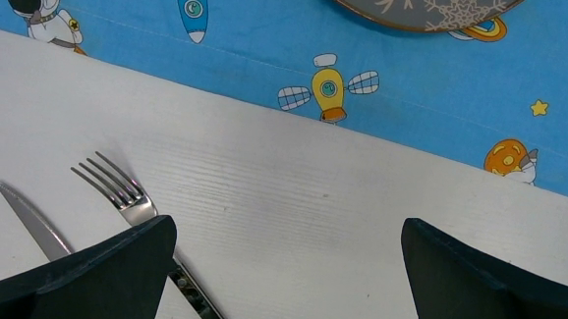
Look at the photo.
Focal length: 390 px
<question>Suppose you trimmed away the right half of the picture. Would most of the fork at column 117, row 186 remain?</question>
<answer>yes</answer>
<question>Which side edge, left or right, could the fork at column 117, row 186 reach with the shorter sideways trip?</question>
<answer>left</answer>
